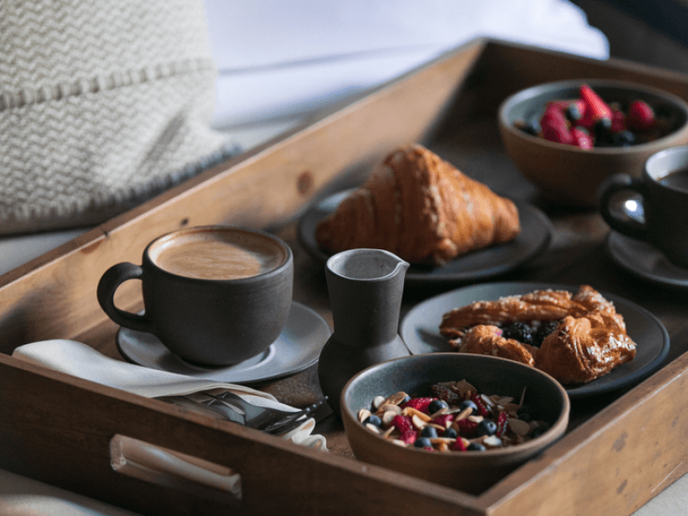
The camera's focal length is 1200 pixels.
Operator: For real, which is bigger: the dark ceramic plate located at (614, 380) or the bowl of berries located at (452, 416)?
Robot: The dark ceramic plate
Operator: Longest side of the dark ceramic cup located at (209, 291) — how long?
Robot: 0.124 meters
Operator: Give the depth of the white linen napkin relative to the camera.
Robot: 0.742 meters
